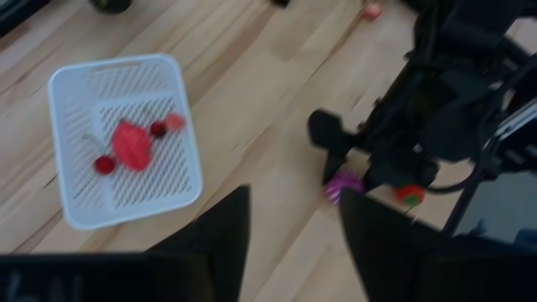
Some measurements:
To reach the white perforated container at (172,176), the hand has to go left.
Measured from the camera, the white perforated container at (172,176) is 39 centimetres away.
